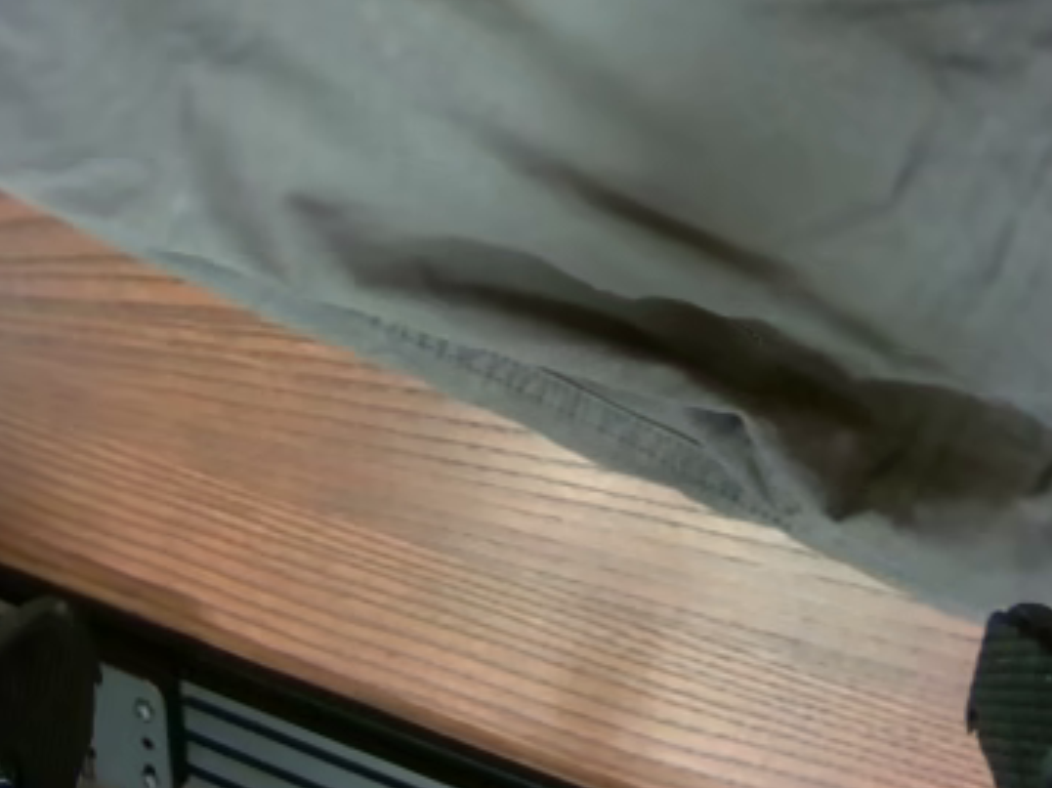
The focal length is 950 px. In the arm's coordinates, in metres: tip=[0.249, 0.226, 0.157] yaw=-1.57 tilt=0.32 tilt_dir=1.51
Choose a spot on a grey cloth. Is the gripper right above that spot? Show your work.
Grey cloth: pixel (839, 130)
Spot straight below the gripper: (744, 195)
Error right in the picture ≈ 0.021 m
Error up in the picture ≈ 0.019 m
Picture right, in the arm's axes = (cos(yaw), sin(yaw)) = (cos(-1.57), sin(-1.57)) = (0.001, -1.000)
Picture up, in the arm's axes = (-sin(yaw), cos(yaw)) = (1.000, 0.001)
Move = error right * picture right + error up * picture up = 0.021 * (0.001, -1.000) + 0.019 * (1.000, 0.001) = (0.019, -0.021) m
Target = tip + move = (0.249, 0.226) + (0.019, -0.021) = (0.268, 0.205) m
Distance to move = sqrt(0.019^2 + (-0.021)^2) = 0.028 m
Lined up (within 0.02 m)? 0.028 >= 0.02, so no
